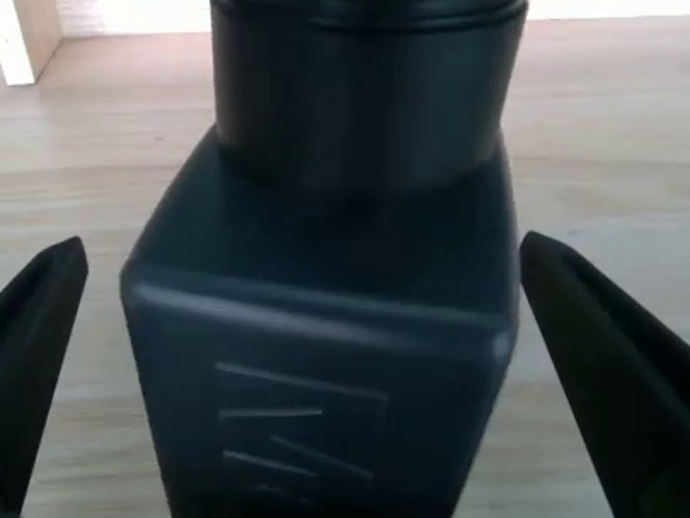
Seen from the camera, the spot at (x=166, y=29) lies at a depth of 16.3 inches.
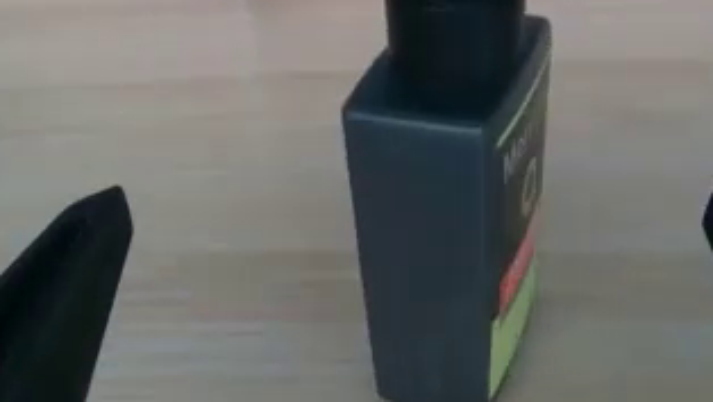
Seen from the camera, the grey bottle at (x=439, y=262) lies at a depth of 7.1 inches.
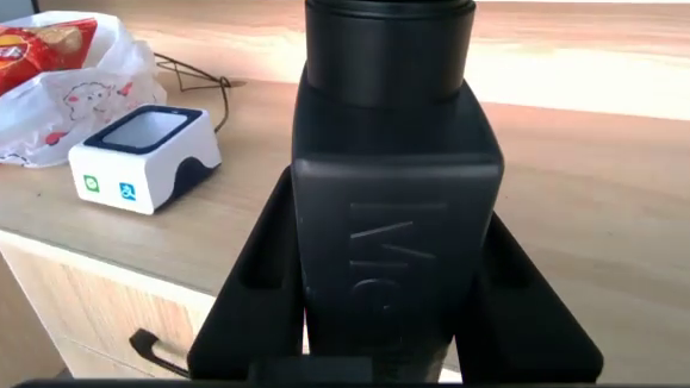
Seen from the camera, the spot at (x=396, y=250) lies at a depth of 2.9 inches.
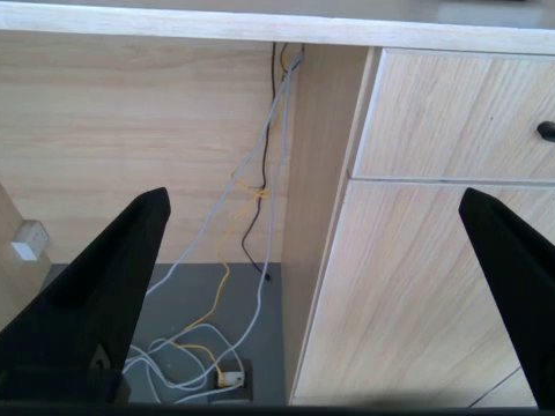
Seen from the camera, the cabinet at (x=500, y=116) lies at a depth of 12.6 inches.
